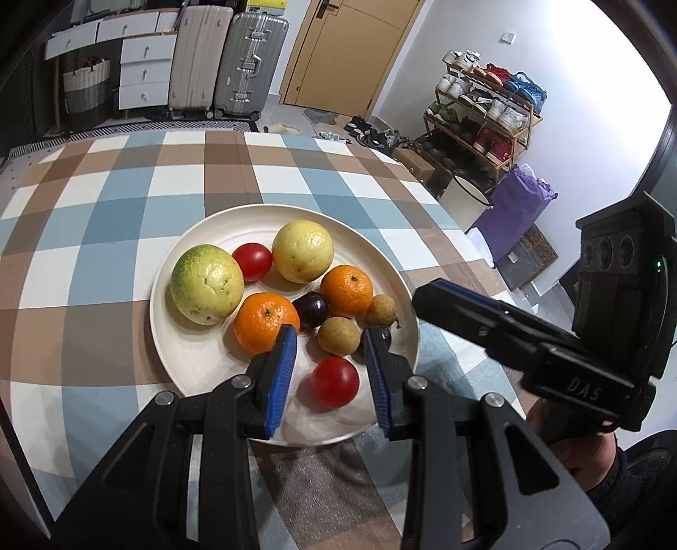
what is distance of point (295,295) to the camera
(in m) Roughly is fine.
approx. 0.20 m
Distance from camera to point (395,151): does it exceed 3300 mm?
nope
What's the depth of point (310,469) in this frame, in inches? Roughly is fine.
approx. 5 in
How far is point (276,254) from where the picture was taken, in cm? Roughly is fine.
approx. 19 cm
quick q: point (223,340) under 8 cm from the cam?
nope
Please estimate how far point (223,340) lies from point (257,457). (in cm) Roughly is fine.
approx. 8 cm
